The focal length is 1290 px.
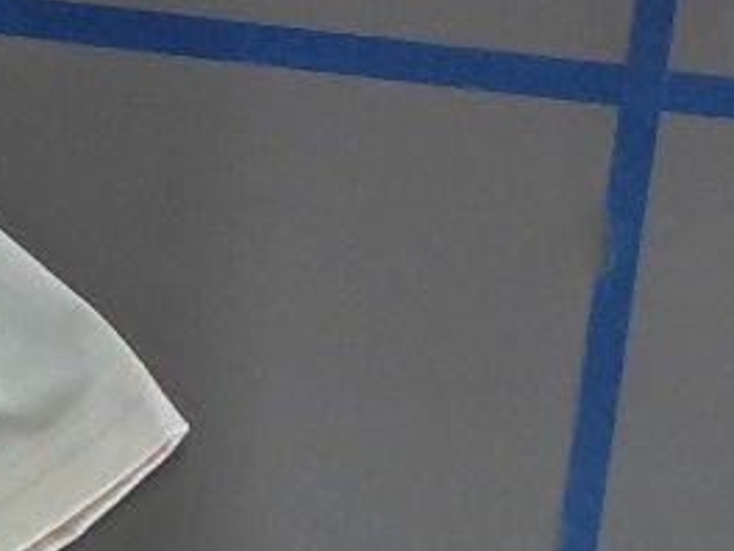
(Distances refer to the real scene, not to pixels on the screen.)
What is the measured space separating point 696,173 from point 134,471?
0.154m

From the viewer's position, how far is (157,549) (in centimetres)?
31.8

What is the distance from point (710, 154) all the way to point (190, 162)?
12.5 centimetres

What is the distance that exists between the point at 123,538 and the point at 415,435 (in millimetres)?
78

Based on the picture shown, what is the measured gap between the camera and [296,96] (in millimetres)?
312

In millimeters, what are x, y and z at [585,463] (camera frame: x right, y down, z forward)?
(53, 46, 320)

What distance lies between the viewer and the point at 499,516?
1.050 ft

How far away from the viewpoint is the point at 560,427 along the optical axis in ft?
1.048

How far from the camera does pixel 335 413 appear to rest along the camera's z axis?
317 millimetres

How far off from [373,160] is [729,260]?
0.293 ft

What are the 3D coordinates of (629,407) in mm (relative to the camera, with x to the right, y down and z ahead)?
(64, 32, 320)

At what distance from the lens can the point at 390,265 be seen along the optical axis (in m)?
0.315

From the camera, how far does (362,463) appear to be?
318mm

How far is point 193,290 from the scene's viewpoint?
315mm

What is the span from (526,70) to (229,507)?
0.129 m

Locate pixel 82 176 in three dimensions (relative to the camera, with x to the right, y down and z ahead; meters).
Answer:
(-0.070, -0.024, 0.312)

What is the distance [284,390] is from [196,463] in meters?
0.029

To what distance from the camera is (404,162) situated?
0.314m
